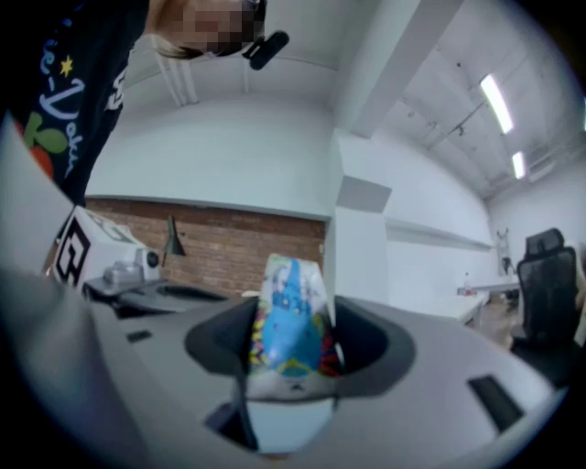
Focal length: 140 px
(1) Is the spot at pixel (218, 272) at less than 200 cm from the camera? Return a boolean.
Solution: true
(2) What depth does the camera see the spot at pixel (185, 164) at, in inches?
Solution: Roughly 34.8 in.
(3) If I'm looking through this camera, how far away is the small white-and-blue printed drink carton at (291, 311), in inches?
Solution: Estimated at 3.0 in.
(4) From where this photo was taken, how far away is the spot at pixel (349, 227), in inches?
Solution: Close to 34.4 in.
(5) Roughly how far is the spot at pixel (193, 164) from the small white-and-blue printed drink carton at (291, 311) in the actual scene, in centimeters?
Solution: Straight line: 127.4 cm.
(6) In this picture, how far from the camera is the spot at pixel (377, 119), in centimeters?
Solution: Maybe 82.9 cm.
